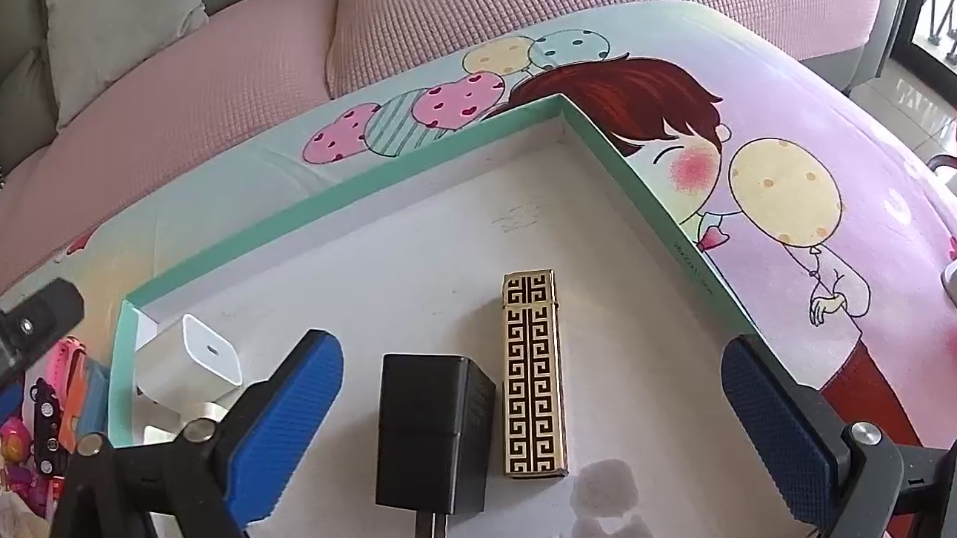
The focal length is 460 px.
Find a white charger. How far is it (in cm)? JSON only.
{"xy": [198, 360], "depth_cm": 15.1}
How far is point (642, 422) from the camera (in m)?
0.147
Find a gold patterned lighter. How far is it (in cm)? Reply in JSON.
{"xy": [533, 371], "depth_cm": 15.2}
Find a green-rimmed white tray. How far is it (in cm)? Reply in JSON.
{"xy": [447, 153], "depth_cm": 22.3}
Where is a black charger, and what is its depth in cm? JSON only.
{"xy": [435, 423], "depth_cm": 12.2}
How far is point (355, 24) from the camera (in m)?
0.458
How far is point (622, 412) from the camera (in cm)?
15.1
